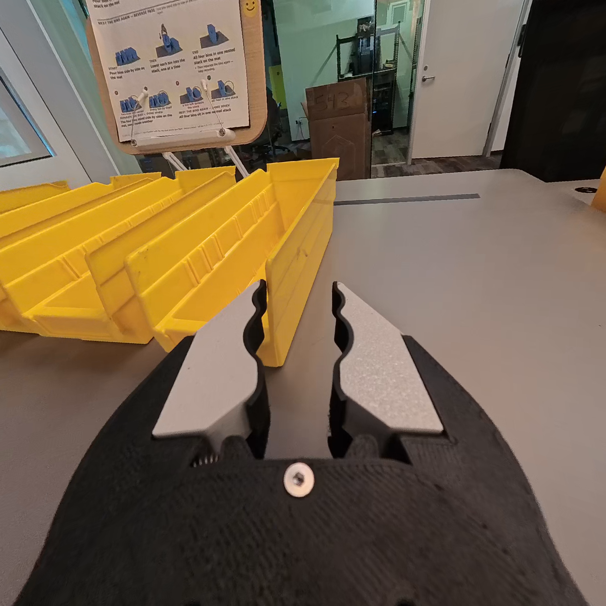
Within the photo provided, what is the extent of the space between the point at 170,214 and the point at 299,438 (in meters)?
0.232

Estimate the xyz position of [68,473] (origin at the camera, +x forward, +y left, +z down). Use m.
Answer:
(0.164, 0.151, 0.110)

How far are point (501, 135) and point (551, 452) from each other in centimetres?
441.6

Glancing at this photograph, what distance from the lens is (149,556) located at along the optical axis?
4.1 centimetres

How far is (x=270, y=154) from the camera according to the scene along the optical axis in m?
4.831

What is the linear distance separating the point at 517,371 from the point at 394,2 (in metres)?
6.161

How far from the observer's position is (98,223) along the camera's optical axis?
0.287 m

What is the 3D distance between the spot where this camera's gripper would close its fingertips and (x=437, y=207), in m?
0.394

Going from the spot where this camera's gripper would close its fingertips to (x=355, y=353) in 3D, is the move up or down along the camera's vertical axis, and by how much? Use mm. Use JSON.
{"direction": "down", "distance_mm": 30}

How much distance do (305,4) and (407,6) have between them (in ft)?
6.786

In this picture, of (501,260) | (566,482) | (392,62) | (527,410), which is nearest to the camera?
(566,482)

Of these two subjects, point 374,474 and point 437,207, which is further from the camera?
point 437,207

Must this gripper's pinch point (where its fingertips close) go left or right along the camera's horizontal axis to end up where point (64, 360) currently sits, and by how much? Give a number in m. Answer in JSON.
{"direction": "left", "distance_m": 0.231}

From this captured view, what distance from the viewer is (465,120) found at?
326.7 cm

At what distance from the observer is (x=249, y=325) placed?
98mm

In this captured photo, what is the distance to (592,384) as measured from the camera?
0.557 feet

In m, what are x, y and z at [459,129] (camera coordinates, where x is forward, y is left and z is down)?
(3.345, -2.053, -2.277)

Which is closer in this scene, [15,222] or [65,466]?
[65,466]

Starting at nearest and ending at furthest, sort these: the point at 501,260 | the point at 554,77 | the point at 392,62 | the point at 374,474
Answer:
the point at 374,474
the point at 501,260
the point at 554,77
the point at 392,62

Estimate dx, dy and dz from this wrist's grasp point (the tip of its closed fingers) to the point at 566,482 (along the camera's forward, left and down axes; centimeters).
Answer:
(-2.1, -13.8, 10.6)

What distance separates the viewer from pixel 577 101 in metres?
0.580

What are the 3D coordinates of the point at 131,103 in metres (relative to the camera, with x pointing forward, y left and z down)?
(0.486, 0.329, -0.381)

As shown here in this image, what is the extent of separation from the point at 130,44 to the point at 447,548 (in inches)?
28.74

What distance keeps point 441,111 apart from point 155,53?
4030 mm

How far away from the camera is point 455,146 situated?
3.462m

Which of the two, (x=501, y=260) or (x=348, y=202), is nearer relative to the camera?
(x=501, y=260)

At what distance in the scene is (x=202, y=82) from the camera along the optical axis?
0.446 m
